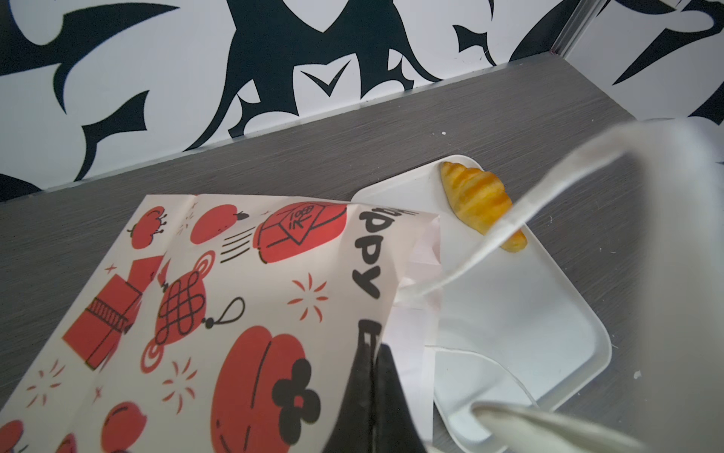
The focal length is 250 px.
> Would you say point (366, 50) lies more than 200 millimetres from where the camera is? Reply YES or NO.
YES
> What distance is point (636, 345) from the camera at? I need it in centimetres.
30.2 centimetres
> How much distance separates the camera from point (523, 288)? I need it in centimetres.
32.3 centimetres
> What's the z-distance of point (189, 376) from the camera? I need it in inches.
5.0 inches
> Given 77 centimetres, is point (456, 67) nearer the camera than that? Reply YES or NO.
YES
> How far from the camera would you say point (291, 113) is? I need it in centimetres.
44.4 centimetres
